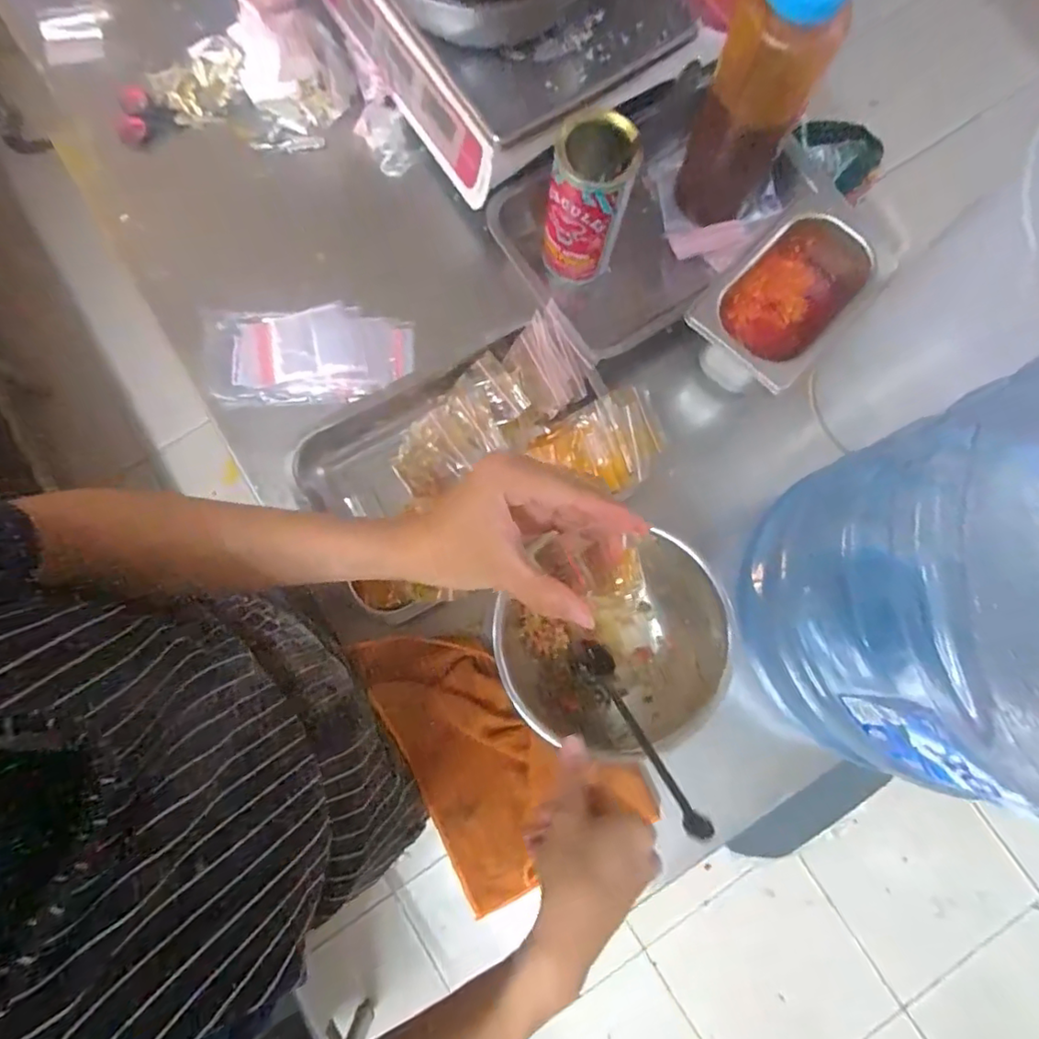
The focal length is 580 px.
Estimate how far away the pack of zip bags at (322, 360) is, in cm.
59.9
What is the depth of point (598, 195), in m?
0.505
